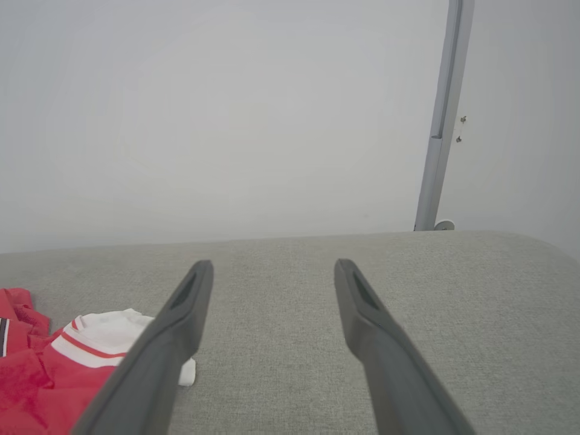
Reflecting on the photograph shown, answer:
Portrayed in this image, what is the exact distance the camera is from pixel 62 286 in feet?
1.264

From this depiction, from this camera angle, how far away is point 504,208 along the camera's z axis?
0.693 meters

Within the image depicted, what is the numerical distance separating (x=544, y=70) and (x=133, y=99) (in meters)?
0.745

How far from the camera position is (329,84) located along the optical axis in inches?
20.33

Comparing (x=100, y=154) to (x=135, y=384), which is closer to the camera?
(x=135, y=384)

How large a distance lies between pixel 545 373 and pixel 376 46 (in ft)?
1.567

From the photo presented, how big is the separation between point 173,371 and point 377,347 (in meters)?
0.052

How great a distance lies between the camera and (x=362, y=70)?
0.510 metres

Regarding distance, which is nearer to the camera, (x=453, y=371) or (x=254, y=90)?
(x=453, y=371)

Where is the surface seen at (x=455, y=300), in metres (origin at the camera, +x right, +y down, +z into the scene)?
(0.176, 0.088, 0.331)

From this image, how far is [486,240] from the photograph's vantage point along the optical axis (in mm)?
446

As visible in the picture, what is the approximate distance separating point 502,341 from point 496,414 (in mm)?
78

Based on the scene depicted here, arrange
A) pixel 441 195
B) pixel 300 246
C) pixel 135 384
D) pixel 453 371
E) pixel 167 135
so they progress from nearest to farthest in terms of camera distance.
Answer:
1. pixel 135 384
2. pixel 453 371
3. pixel 300 246
4. pixel 167 135
5. pixel 441 195

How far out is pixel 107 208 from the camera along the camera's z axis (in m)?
0.603

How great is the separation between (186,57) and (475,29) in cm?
49.3

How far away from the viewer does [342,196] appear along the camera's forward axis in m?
0.610

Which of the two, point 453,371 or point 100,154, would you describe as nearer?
point 453,371

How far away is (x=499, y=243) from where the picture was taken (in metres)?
0.437

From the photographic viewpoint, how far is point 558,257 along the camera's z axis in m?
0.409

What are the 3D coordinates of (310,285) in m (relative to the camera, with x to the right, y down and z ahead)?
(0.024, 0.080, 0.356)

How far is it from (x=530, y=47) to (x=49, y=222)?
1003 mm

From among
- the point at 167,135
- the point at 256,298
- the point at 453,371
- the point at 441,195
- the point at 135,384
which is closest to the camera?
the point at 135,384

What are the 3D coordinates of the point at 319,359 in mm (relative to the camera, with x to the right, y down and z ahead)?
(26, 127, 270)
